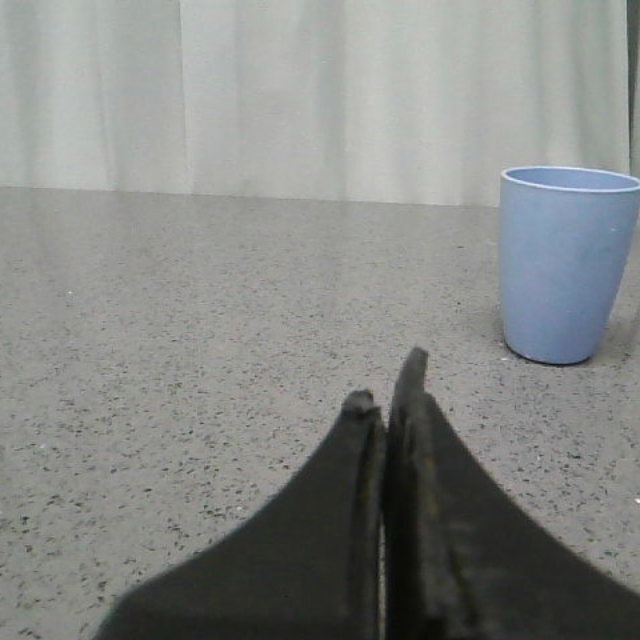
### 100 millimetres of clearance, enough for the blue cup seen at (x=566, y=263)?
yep

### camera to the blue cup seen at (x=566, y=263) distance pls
about 354 millimetres

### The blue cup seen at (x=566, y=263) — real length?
about 124 millimetres

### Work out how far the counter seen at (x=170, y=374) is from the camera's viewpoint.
about 354 millimetres

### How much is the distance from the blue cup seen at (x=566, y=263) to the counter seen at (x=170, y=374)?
about 222 millimetres

